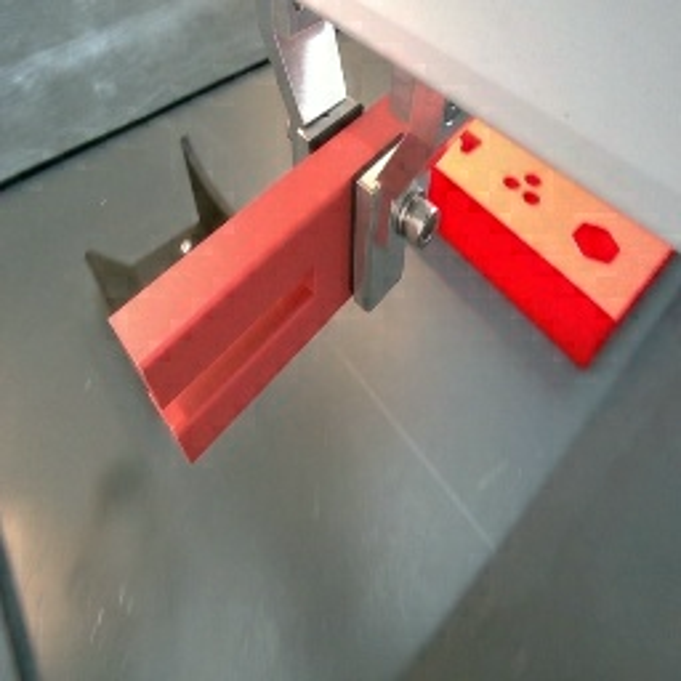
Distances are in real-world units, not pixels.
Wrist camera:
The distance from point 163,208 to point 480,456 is 34.3 centimetres.
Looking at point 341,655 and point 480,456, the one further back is point 480,456.
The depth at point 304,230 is 11.3 centimetres.
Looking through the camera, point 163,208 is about 41.8 centimetres away.
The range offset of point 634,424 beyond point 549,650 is 8.4 centimetres.
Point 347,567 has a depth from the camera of 26.2 centimetres.
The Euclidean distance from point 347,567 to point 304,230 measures 19.9 centimetres.
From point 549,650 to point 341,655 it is 11.0 centimetres.
